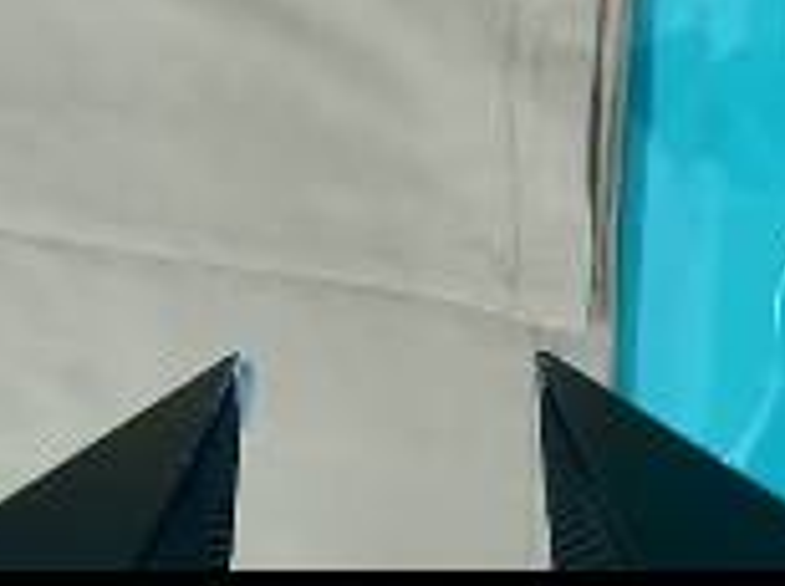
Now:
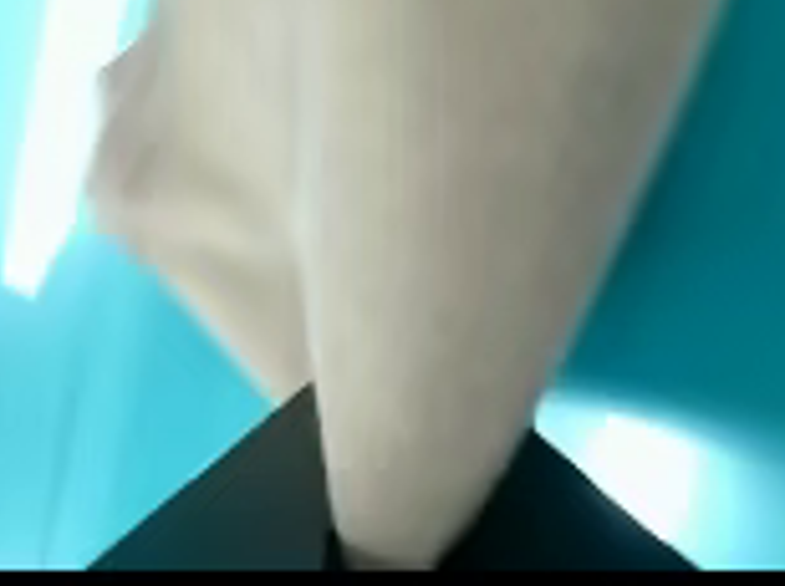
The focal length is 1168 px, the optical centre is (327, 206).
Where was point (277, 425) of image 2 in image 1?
on the gripper
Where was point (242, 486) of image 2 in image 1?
on the gripper
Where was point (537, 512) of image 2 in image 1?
on the gripper
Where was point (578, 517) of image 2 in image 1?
on the gripper
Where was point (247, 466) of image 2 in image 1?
on the gripper
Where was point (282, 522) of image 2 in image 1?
on the gripper
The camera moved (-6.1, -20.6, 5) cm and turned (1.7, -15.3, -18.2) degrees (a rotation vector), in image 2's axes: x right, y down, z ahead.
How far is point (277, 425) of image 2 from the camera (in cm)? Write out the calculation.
In image 1: it moves with the camera, so can't triangulate
Depth ≈ 13.9 cm
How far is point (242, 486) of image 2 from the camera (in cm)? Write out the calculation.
In image 1: it moves with the camera, so can't triangulate
Depth ≈ 12.3 cm
